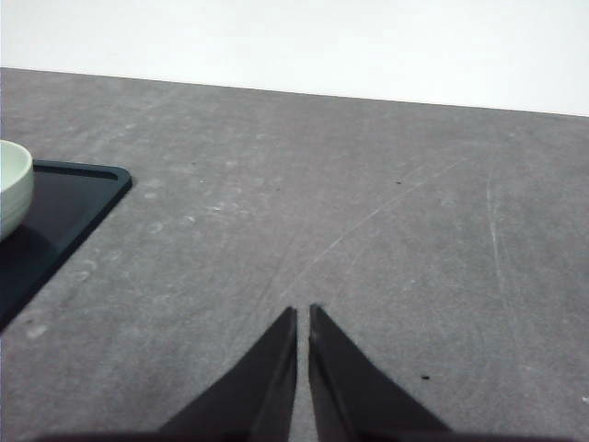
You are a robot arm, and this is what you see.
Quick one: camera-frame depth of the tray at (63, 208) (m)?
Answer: 0.367 m
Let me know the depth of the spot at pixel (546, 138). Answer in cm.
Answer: 59.6 cm
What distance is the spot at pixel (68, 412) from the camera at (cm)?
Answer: 21.7 cm
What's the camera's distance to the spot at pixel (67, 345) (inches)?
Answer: 9.9 in
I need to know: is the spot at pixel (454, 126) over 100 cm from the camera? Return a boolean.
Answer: False
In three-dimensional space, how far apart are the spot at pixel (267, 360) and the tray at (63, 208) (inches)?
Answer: 13.6 in
